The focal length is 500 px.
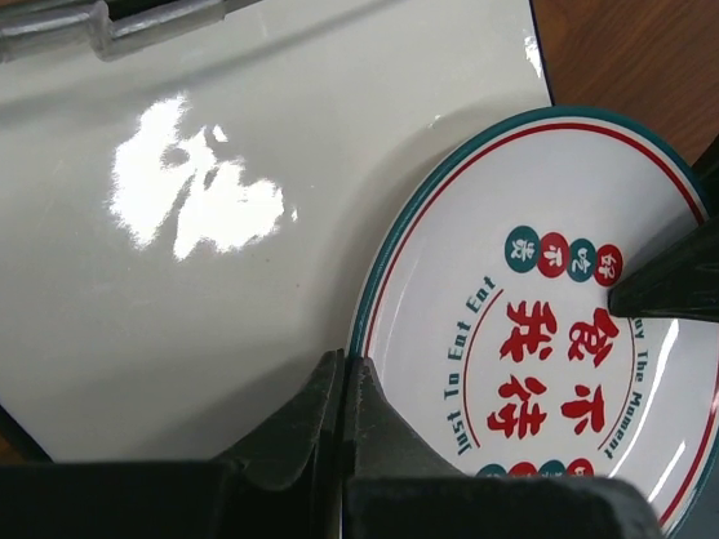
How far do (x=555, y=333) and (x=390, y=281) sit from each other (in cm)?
8.7

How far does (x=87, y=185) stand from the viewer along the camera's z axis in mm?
119

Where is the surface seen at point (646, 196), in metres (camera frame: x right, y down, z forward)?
(0.121, -0.031, 0.208)

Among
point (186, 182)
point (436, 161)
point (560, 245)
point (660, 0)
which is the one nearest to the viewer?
point (186, 182)

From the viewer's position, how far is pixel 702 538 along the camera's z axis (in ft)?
1.47

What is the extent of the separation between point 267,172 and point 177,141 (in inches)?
1.00

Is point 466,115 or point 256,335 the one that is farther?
point 466,115

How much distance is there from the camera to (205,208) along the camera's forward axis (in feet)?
0.44

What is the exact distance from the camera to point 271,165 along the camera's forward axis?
0.14 m

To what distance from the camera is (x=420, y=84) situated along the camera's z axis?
17.0cm

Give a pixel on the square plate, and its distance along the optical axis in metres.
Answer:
(213, 227), 0.137 metres

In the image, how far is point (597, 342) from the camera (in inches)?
8.41

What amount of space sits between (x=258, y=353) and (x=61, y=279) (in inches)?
2.12

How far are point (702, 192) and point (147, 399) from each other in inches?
9.06

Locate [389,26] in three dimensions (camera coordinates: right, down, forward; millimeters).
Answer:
(10, -77, 161)

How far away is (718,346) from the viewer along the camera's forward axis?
0.23 m

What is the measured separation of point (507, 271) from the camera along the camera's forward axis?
0.19 metres

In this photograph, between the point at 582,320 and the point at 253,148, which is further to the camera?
the point at 582,320
